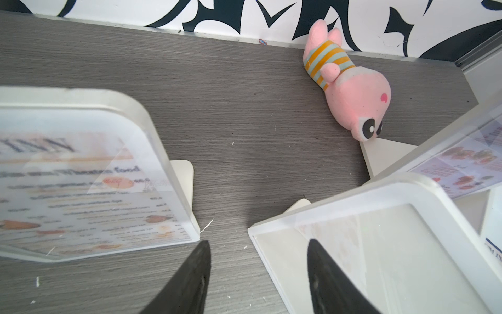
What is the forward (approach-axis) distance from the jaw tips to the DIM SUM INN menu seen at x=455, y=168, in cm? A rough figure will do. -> 14 centimetres
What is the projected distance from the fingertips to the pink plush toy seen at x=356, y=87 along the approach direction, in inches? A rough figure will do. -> 9 inches
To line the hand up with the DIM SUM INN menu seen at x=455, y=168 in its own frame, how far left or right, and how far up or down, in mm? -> right by 269 millimetres and down by 38 millimetres
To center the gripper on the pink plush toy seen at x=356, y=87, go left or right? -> right
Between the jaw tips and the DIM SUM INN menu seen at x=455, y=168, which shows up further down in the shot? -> the jaw tips
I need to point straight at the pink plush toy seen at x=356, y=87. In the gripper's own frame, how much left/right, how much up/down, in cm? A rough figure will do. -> right by 16 centimetres and up by 5 centimetres
